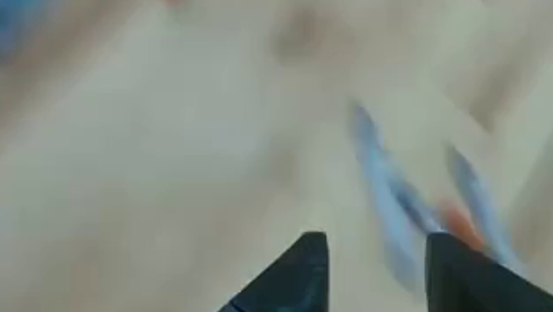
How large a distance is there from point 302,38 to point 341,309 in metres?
0.133

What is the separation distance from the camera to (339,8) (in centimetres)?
29.5

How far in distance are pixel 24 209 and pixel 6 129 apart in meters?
0.033

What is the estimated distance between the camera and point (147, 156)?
255mm

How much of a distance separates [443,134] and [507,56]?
0.068 meters

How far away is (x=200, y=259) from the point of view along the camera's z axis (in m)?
0.256

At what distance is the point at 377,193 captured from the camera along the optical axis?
28.6cm

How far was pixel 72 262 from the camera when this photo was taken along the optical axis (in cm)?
24.0

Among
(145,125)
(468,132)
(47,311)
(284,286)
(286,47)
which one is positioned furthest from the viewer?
(468,132)

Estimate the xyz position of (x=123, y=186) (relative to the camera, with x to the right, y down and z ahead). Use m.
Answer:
(-0.064, 0.013, 0.250)

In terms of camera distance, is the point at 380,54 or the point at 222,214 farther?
the point at 380,54

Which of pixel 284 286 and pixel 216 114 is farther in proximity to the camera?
pixel 216 114

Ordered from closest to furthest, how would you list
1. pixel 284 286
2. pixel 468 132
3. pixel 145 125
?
pixel 284 286 → pixel 145 125 → pixel 468 132

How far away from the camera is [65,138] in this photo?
0.246 m

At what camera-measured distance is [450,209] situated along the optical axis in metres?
0.298

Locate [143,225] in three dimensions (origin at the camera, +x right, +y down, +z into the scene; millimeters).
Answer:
(-56, 29, 250)

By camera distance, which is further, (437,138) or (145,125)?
(437,138)

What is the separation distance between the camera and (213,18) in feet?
0.897

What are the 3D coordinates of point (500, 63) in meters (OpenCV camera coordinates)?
(0.129, -0.054, 0.323)

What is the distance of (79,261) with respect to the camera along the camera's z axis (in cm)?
24.1

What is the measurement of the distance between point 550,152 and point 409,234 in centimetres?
10.9

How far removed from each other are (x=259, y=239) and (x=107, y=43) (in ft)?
0.356

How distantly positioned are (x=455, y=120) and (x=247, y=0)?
127 mm
